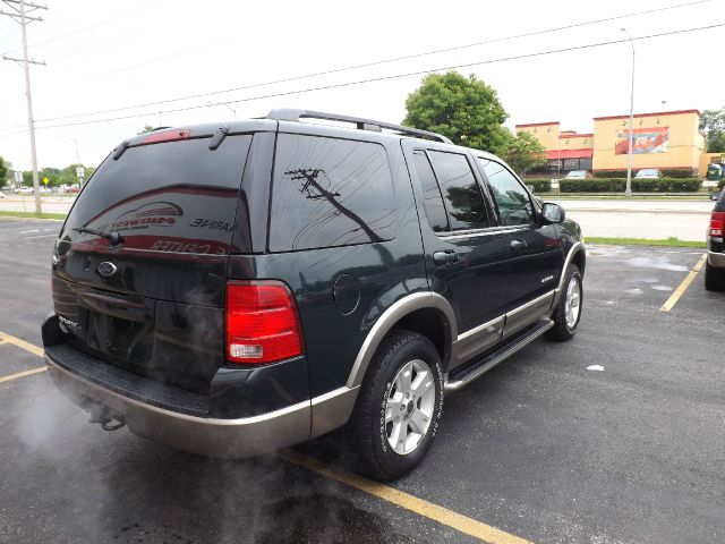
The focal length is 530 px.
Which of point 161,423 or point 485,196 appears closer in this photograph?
point 161,423

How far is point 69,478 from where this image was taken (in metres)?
2.87

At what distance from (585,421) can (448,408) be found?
2.95 feet

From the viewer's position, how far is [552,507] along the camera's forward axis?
2.59 metres

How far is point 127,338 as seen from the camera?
2527 millimetres

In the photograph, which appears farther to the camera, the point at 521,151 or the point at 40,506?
the point at 521,151

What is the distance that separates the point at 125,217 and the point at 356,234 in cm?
115

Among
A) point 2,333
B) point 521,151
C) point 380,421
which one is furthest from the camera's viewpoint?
point 521,151

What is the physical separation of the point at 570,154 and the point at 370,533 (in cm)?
5929

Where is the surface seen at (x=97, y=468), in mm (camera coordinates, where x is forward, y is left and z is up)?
(2965, 1468, -1091)

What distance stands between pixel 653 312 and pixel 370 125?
16.3 ft

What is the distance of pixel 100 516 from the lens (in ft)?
8.34

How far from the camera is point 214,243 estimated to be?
2.22 meters

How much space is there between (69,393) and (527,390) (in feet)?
10.1

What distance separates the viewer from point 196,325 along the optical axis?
7.30 feet

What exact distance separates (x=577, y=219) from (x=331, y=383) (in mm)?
20063

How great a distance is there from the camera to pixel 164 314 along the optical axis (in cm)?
233

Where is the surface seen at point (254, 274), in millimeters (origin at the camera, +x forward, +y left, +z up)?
(2123, 430, -11)

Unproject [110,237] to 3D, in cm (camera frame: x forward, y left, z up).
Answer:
(259, 122, 17)

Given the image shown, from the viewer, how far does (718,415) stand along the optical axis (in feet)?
11.8

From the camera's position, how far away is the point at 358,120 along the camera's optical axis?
3064 mm

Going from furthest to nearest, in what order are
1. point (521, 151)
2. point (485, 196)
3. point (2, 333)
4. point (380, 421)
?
point (521, 151)
point (2, 333)
point (485, 196)
point (380, 421)

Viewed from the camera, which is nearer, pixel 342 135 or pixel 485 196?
pixel 342 135
